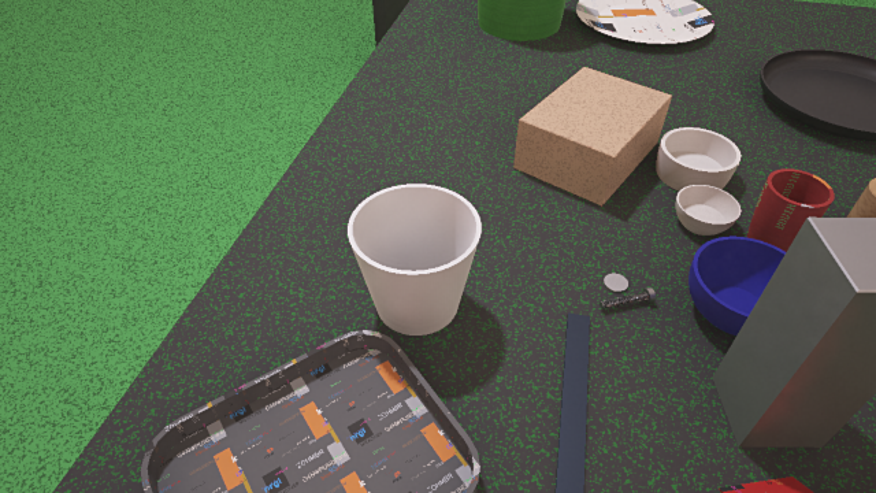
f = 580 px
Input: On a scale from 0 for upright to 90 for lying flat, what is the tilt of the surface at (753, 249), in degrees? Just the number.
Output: 5
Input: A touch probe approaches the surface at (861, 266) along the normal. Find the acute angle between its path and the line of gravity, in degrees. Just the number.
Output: 0
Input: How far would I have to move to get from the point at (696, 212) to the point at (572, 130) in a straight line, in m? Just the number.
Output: 0.128
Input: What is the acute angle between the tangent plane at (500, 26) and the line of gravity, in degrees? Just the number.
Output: 5
